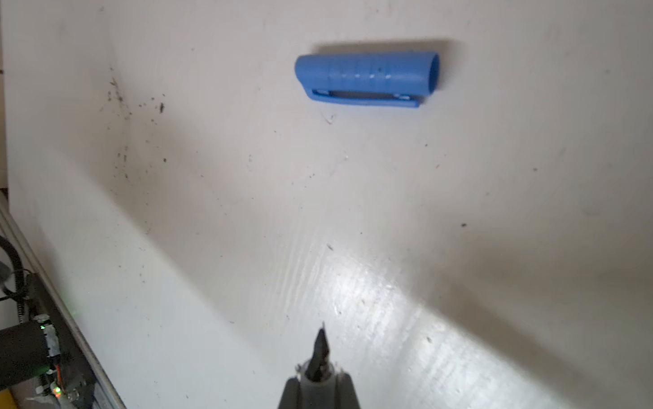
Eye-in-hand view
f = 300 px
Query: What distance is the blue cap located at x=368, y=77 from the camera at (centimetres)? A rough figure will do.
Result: 11 cm
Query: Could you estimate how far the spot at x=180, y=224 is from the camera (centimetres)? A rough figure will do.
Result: 20 cm
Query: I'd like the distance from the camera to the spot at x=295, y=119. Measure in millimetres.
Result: 144 mm
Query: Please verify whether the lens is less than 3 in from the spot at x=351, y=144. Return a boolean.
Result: False
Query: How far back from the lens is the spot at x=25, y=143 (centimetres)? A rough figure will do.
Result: 38 cm
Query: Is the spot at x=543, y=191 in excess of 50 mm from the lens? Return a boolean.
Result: True
